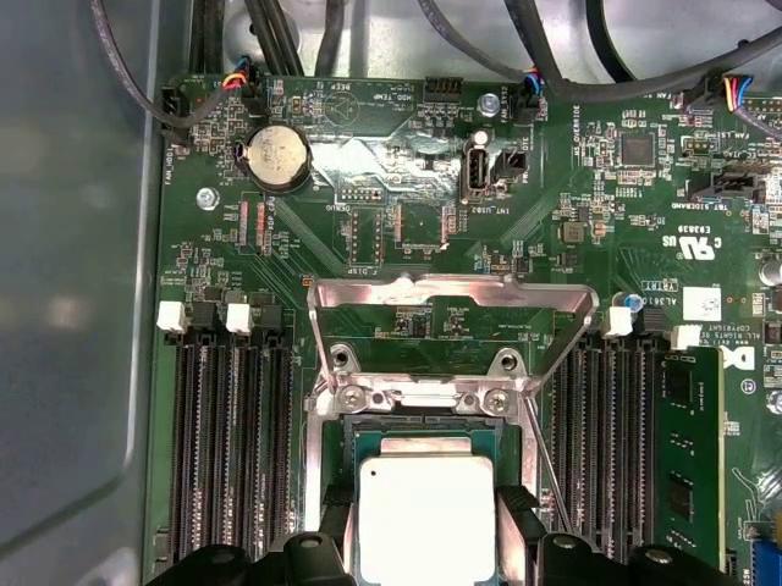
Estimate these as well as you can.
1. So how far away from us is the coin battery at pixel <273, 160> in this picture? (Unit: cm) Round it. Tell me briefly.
16 cm from the camera.
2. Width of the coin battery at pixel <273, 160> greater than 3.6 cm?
nope
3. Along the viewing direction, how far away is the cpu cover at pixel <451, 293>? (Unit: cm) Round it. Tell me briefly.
Roughly 16 cm.
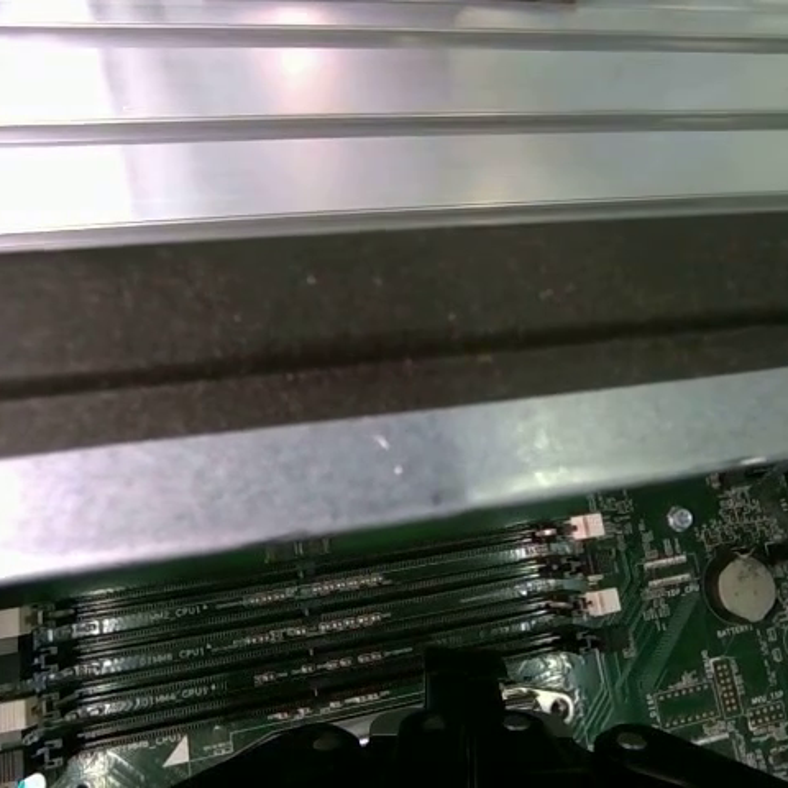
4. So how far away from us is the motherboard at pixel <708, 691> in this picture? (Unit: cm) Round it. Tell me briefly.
19 cm from the camera.
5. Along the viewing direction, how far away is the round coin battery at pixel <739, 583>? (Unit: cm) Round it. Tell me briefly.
Roughly 20 cm.
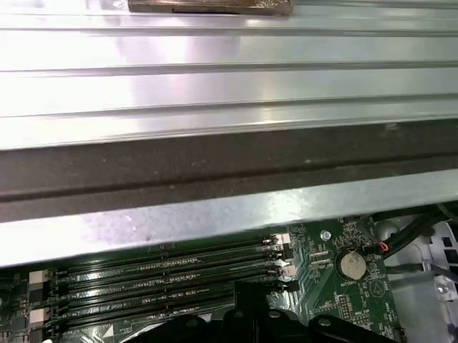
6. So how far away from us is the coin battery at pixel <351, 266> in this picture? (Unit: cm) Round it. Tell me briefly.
20 cm from the camera.
